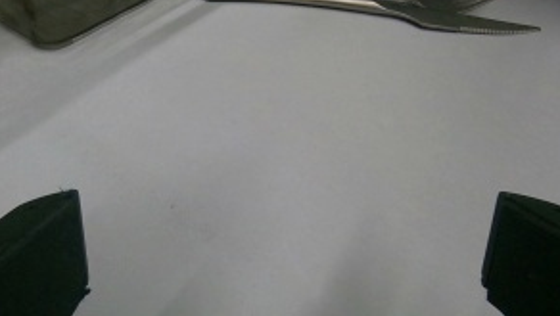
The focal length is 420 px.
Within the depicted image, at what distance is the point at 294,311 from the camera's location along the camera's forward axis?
0.13 meters

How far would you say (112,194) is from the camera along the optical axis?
14.6 cm

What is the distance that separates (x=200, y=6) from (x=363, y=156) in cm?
13.0

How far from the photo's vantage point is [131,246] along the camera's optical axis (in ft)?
0.44

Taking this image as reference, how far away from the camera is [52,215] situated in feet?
0.23

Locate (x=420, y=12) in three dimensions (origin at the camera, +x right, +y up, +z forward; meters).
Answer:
(0.089, 0.093, 0.278)

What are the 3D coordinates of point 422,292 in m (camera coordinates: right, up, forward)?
(0.049, -0.047, 0.147)

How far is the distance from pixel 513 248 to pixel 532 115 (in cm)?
18.3

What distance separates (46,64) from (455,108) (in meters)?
0.20

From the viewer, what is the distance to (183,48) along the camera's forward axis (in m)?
0.21

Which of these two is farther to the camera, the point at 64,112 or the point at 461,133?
the point at 461,133

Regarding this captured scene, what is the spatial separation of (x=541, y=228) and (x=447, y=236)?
0.322 feet

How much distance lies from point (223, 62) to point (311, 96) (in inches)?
1.86

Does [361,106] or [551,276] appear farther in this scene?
[361,106]

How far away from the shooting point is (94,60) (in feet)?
0.63

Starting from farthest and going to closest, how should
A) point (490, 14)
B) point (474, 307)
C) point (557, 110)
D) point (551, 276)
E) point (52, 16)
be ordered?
point (490, 14) → point (557, 110) → point (52, 16) → point (474, 307) → point (551, 276)

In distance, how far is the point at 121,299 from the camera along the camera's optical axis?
0.12 meters

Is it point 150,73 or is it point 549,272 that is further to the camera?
point 150,73

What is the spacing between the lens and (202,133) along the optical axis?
0.17 meters

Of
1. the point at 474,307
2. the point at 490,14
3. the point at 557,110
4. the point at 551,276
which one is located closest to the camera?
the point at 551,276

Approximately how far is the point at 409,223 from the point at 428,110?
75 mm

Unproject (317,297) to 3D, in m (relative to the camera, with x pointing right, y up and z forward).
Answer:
(0.012, -0.046, 0.137)

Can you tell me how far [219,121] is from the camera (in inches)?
7.15
